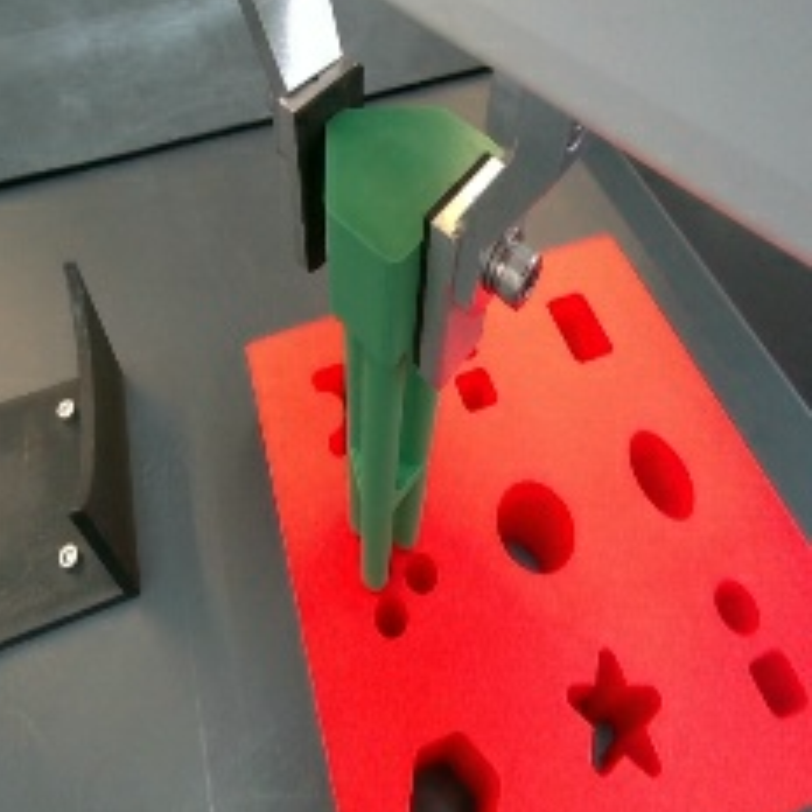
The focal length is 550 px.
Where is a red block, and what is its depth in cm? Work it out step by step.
Position in the image: (603, 547)
Edges: (302, 615), (789, 517)
Apparent size = √((789 − 302)² + (615 − 517)²) = 497 px
Physical size ≈ 22.8 cm
Depth = focal length × physical size / apparent size = 550 × 22.8 / 497 = 25.2 cm
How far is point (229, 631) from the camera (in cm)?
28.1
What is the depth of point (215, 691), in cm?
26.8
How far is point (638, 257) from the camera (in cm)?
39.8
